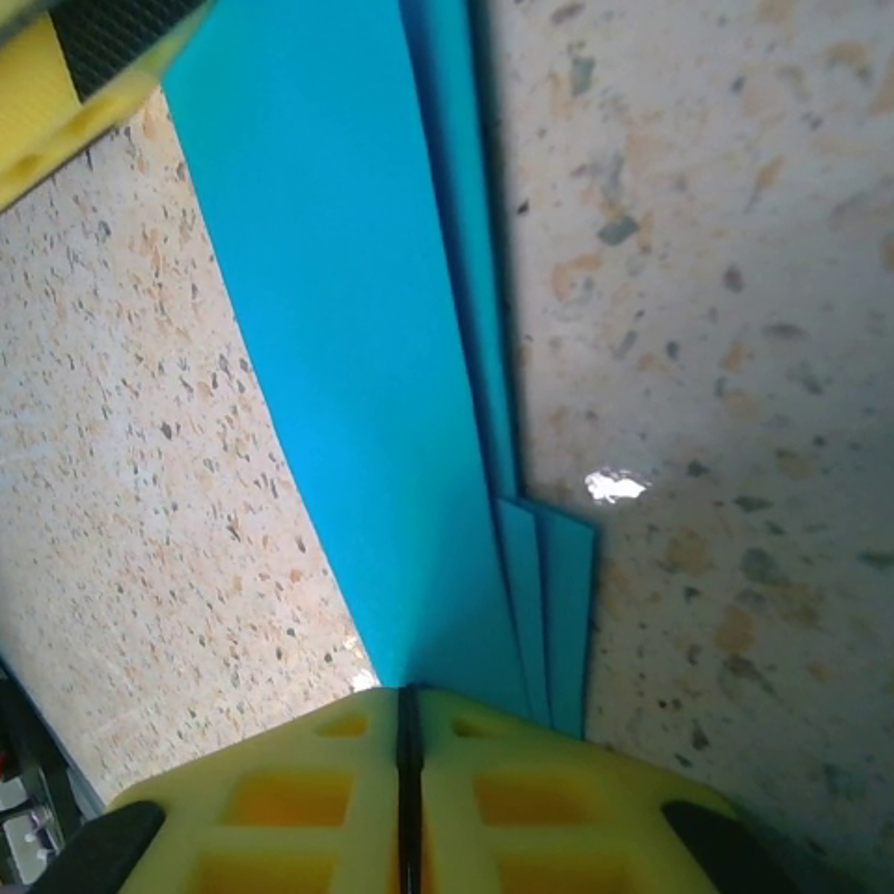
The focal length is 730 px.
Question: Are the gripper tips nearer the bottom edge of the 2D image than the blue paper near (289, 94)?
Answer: Yes.

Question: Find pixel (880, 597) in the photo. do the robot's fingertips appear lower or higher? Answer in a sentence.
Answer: In the photo, the robot's fingertips appear lower than pixel (880, 597).

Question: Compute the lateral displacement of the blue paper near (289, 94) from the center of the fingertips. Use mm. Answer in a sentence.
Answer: Taken left-right from the claw, the blue paper near (289, 94) is located 13 mm to the left.

